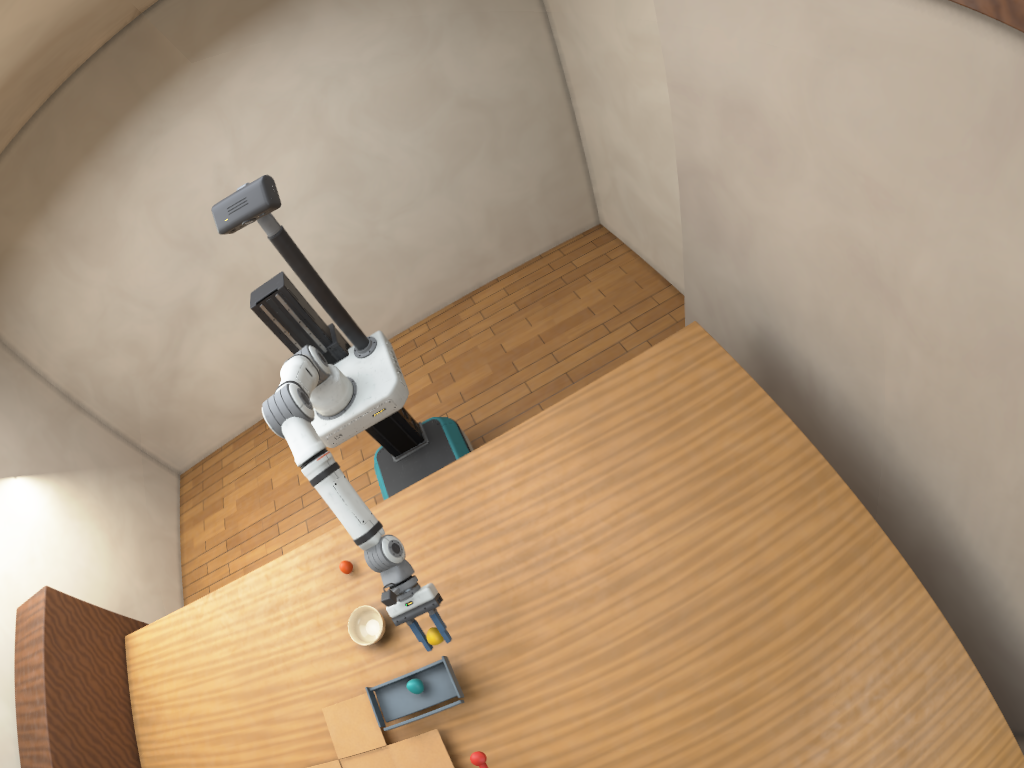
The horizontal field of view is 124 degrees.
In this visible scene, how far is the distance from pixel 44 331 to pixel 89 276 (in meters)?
0.504

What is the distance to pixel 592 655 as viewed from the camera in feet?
3.099

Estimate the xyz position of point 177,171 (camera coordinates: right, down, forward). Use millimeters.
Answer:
(-1556, -989, 1669)

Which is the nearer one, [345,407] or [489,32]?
[345,407]

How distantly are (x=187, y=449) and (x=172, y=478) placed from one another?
11.22 inches

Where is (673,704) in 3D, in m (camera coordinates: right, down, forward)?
(0.351, 0.696, 0.826)

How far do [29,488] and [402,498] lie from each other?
2173 millimetres

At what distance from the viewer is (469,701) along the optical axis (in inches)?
37.41

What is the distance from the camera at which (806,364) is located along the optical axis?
1278 mm

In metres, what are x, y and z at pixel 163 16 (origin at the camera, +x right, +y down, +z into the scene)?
(-1.449, -1.528, 1.161)

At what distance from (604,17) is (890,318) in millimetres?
1603

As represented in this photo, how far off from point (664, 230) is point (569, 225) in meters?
0.805

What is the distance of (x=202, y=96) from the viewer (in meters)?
1.503

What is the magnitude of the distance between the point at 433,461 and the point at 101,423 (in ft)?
7.704

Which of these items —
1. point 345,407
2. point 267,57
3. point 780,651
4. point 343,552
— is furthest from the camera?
point 267,57

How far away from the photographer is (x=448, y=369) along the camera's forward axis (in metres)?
2.634

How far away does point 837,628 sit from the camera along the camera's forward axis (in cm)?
79.0

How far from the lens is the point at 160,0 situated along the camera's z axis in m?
1.103

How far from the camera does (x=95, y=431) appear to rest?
85.81 inches

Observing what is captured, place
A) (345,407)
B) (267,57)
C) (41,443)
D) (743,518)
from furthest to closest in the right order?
(41,443) → (267,57) → (345,407) → (743,518)

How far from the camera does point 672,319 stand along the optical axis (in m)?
2.377

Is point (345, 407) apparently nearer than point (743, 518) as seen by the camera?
No
